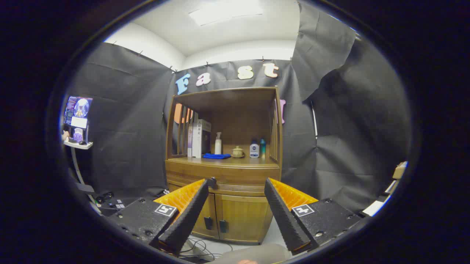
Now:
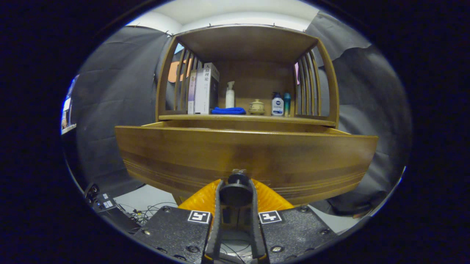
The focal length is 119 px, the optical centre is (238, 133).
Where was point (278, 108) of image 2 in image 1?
[254, 152]
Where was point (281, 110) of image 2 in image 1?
[257, 154]
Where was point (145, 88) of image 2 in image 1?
[155, 125]
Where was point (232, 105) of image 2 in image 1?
[219, 151]
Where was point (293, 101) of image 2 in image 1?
[269, 144]
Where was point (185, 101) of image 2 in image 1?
[185, 146]
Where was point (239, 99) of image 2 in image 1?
[225, 145]
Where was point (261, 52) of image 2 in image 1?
[240, 106]
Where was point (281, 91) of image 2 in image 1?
[258, 137]
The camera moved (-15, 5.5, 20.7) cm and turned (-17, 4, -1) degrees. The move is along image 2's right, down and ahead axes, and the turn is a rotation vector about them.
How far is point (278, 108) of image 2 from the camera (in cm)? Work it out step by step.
Match in image 1: (254, 152)
Lens distortion: too large to triangulate
Estimated depth ≈ 56.3 cm
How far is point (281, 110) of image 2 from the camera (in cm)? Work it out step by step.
Match in image 1: (257, 154)
Lens distortion: too large to triangulate
Estimated depth ≈ 56.3 cm
